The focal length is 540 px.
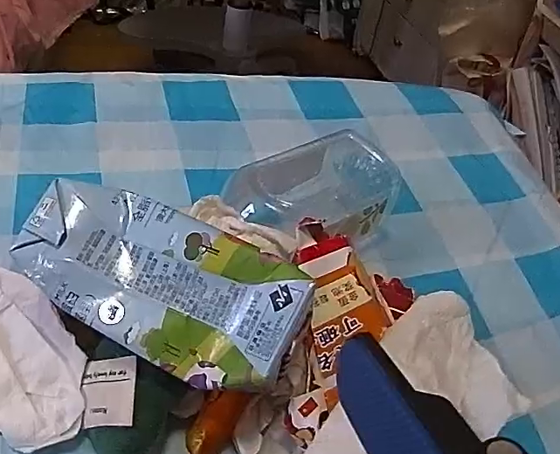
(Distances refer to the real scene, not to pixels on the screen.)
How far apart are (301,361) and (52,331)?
0.12 metres

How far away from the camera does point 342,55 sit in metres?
1.46

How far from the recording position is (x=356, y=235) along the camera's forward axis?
1.016ft

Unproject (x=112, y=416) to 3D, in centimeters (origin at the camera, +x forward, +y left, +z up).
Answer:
(20.3, 6.4, -7.9)

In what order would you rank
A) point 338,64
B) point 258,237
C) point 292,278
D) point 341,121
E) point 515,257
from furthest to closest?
point 338,64 → point 341,121 → point 515,257 → point 258,237 → point 292,278

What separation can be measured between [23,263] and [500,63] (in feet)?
3.54

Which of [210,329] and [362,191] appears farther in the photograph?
[362,191]

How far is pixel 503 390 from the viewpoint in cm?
24.2

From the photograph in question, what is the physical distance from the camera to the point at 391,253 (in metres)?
0.35

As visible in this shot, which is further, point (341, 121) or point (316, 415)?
point (341, 121)

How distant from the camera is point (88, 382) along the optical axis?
0.21 metres

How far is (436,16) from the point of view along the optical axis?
3.565 feet

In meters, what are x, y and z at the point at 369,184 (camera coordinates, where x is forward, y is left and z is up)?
(0.309, -0.052, 0.023)

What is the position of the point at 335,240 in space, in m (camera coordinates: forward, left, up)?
(0.275, -0.029, -0.007)

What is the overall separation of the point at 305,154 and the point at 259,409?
0.472ft

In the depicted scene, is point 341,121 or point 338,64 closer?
point 341,121

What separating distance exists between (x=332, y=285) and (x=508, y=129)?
1.219ft

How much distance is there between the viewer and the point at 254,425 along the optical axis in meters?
0.23

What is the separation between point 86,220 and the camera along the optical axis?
21.6 centimetres

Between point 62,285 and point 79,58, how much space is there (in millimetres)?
1067

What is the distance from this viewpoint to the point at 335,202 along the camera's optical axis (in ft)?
0.97

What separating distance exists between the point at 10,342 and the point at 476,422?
226 mm

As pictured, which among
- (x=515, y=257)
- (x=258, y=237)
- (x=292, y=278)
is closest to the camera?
(x=292, y=278)
